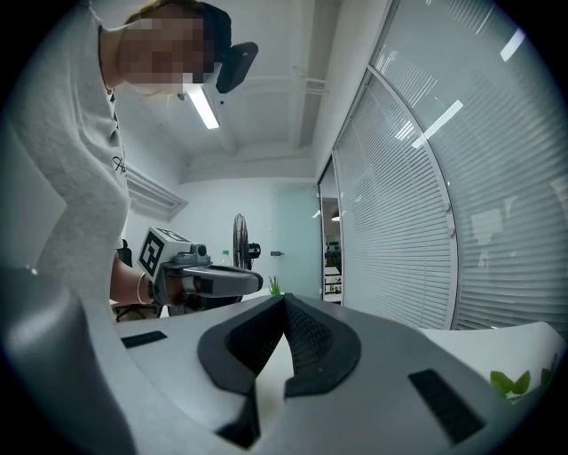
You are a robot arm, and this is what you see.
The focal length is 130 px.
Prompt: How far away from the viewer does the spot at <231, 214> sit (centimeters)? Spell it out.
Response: Two hundred forty-one centimetres.

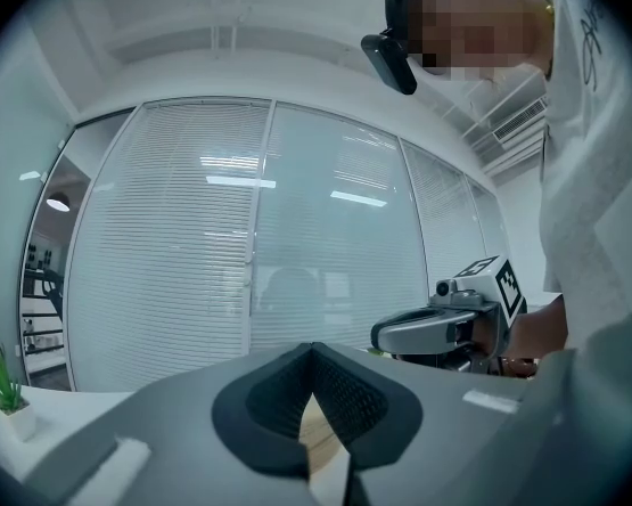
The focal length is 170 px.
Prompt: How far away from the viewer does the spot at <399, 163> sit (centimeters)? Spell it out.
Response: One hundred twenty-three centimetres.

